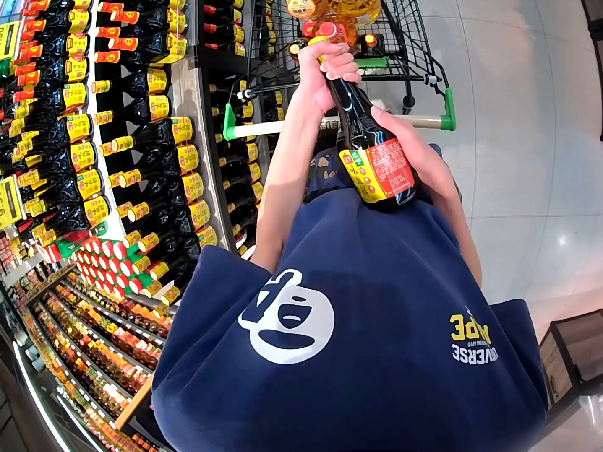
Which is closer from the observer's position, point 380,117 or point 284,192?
point 380,117

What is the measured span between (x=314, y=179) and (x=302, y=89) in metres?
0.175

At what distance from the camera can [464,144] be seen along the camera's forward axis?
46.57 inches

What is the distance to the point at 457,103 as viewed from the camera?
1109mm

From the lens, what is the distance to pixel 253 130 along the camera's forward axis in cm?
57.7

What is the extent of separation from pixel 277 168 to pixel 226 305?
8.45 inches

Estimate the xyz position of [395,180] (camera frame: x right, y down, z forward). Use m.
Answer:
(0.121, -0.059, 0.315)

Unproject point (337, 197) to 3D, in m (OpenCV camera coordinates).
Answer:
(0.051, -0.039, 0.360)

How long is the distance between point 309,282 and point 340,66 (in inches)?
10.71

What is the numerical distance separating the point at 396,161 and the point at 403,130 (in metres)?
0.042

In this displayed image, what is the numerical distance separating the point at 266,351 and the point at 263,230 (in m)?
0.221

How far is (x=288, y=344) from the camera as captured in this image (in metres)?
0.205

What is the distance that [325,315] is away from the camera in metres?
0.220

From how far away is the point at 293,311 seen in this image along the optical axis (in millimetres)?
229

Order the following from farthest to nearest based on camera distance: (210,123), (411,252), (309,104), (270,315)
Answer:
(210,123)
(309,104)
(411,252)
(270,315)

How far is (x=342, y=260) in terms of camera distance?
265 mm

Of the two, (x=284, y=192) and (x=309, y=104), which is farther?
(x=284, y=192)

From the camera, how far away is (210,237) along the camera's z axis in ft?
2.540

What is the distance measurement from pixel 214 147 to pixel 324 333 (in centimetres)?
69.2

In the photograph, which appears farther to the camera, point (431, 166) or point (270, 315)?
point (431, 166)

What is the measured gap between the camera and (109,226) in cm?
70.1

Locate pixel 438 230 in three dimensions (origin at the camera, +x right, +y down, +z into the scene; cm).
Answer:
(18.5, 0.7, 31.5)

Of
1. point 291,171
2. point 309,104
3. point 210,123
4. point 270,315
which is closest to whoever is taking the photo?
point 270,315
